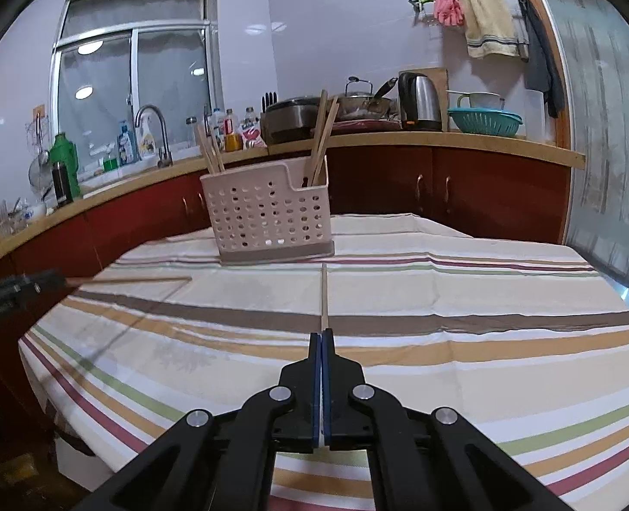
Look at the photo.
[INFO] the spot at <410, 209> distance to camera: 73.2 cm.
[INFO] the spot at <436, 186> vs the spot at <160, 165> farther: The spot at <160, 165>.
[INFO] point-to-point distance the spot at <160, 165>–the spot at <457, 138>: 126.9 cm.
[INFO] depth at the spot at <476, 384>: 15.6 cm.
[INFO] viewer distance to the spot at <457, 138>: 54.8 cm.
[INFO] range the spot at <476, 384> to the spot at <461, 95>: 103.6 cm.
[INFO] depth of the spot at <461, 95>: 76.3 cm.
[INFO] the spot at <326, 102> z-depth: 35.3 cm.
